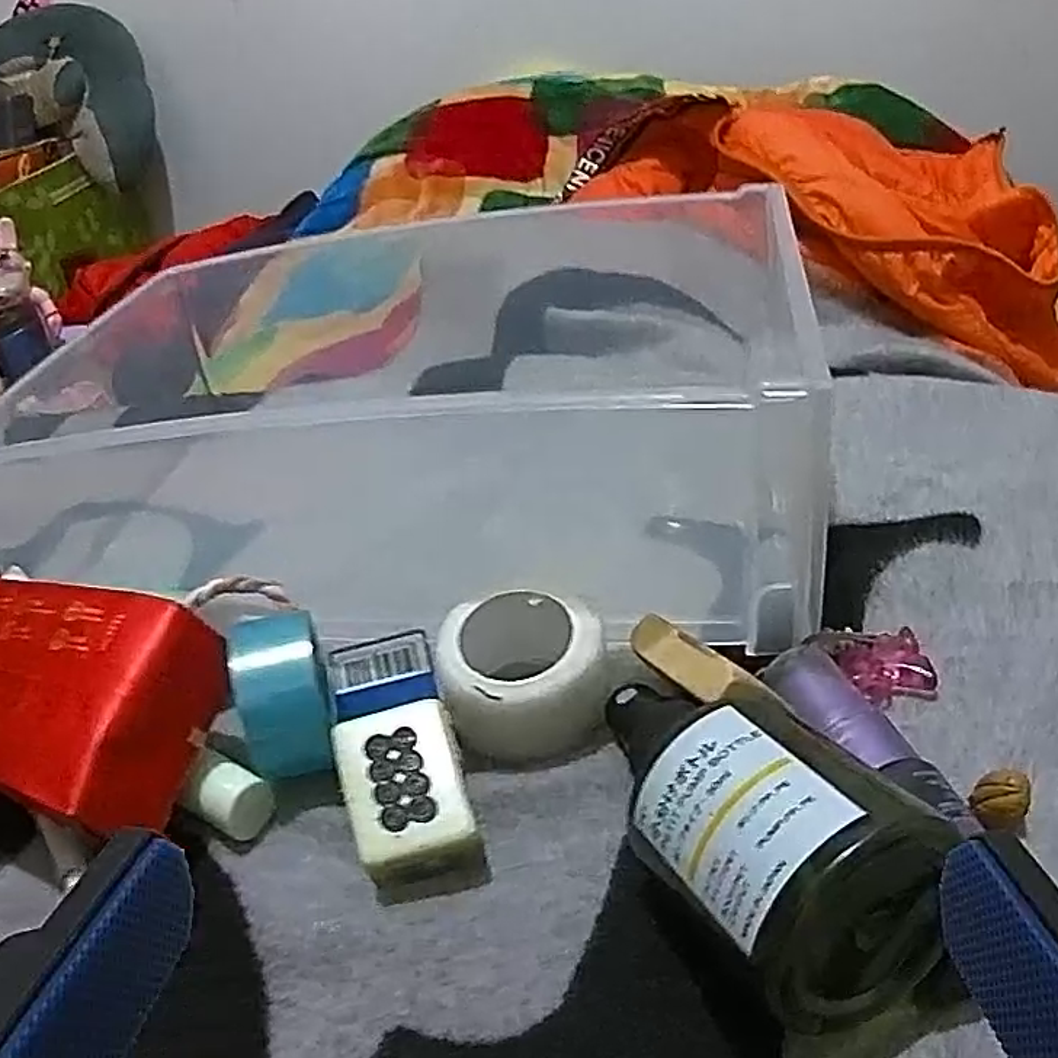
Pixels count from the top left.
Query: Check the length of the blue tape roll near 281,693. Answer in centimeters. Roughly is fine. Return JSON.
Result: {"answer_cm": 4}
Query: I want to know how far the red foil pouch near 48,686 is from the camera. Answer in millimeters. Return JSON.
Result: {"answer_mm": 185}
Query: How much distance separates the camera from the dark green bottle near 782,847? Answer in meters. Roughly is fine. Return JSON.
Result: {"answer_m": 0.13}
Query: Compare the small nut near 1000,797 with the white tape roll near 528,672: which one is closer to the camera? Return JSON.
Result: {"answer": "small nut"}
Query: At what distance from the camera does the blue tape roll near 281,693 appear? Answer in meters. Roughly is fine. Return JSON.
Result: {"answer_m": 0.19}
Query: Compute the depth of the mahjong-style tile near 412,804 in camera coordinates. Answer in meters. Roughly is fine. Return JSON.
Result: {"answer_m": 0.18}
